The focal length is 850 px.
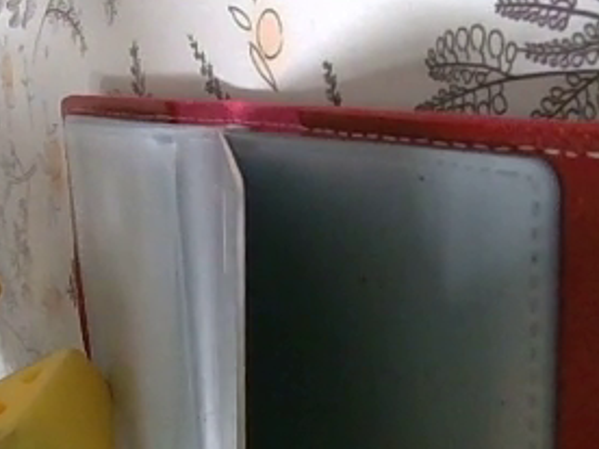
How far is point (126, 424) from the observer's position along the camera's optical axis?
0.544ft

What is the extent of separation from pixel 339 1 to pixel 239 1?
0.091ft

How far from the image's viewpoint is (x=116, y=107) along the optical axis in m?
0.171

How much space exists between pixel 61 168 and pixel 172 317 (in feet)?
0.323

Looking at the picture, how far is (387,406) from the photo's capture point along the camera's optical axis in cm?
9.5

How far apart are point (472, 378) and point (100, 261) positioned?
103 mm

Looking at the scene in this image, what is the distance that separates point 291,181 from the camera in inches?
4.09

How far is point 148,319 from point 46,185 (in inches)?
4.18

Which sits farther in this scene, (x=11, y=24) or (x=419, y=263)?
(x=11, y=24)

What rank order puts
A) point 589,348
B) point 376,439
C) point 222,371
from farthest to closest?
1. point 222,371
2. point 376,439
3. point 589,348

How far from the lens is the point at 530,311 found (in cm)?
7.5

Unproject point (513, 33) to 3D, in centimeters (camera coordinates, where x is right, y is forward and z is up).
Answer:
(2.1, 8.4, 1.9)

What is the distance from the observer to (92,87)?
19.8 cm

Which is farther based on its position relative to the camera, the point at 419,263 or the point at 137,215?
the point at 137,215

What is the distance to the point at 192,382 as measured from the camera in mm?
142

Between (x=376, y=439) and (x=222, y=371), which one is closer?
(x=376, y=439)

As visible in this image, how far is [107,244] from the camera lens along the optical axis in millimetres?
165

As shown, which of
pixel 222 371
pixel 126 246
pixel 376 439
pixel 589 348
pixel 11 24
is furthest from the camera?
pixel 11 24

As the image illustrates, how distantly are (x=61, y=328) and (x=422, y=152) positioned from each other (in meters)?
0.185

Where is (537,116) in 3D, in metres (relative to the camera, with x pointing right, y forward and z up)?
(0.023, 0.083, 0.010)

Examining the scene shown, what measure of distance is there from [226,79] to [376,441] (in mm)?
66

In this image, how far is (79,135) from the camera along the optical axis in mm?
173

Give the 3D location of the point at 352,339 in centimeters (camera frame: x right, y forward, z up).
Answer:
(0.6, 9.8, -1.3)
